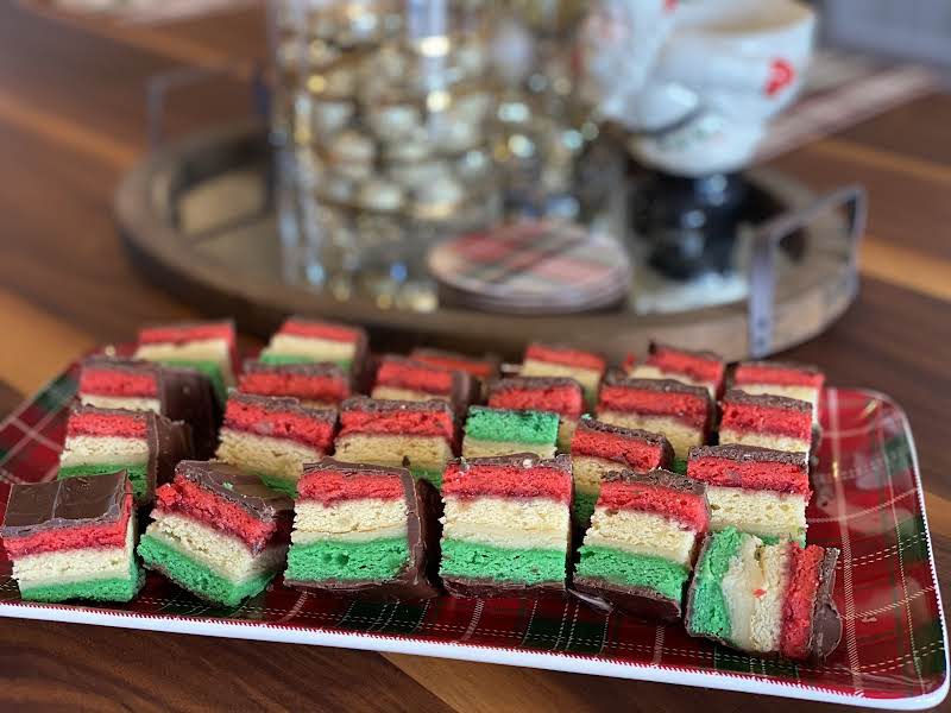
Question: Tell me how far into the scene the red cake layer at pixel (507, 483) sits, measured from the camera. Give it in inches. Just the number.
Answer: 17.2

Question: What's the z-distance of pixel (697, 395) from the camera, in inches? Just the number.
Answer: 18.6

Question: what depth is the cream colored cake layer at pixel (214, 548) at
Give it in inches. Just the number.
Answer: 17.3

